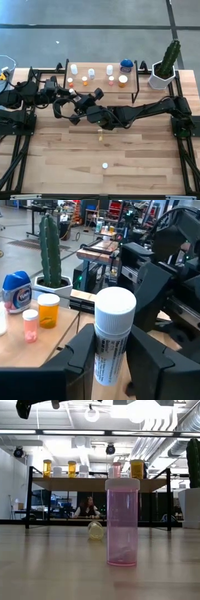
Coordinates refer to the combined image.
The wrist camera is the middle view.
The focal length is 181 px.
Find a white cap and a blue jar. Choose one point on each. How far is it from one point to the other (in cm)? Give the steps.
White cap: pixel (115, 311), depth ≈ 8.1 cm
Blue jar: pixel (17, 291), depth ≈ 39.8 cm
Difference across the image ≈ 18.6 cm
Depth difference = 39.8 − 8.1 = 31.7 cm
Distance = √(difference across the image² + depth difference²) = √(18.6² + 31.7²) = 36.8 cm
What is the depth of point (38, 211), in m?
5.293
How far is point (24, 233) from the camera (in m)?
5.221
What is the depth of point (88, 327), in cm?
9.8
